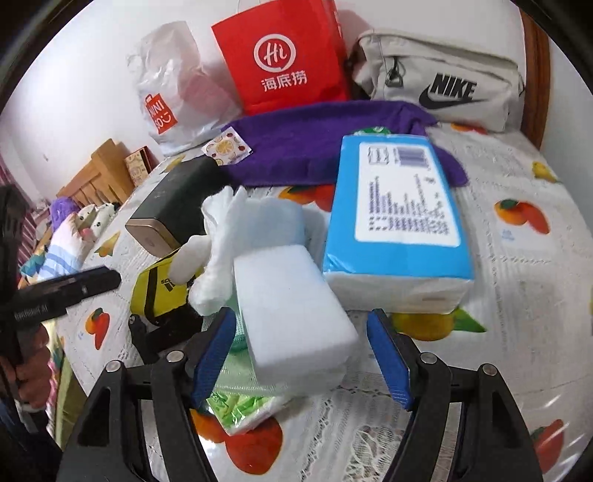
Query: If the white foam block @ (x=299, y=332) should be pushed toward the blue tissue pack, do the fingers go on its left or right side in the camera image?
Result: Left.
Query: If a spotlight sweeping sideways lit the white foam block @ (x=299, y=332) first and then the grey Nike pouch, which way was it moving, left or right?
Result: Right.
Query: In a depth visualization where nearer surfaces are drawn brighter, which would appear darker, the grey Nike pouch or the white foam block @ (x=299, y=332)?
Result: The grey Nike pouch.
